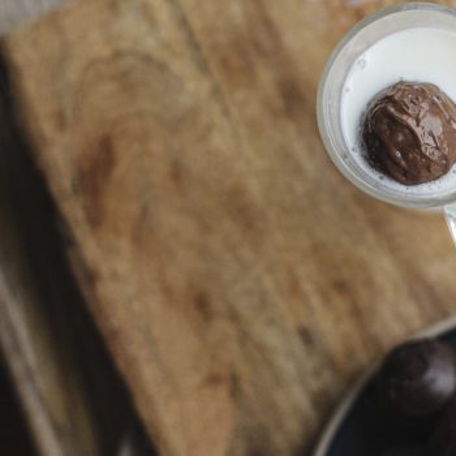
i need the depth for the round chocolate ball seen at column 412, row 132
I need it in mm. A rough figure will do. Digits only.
514

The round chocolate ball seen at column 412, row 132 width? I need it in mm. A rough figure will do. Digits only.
41

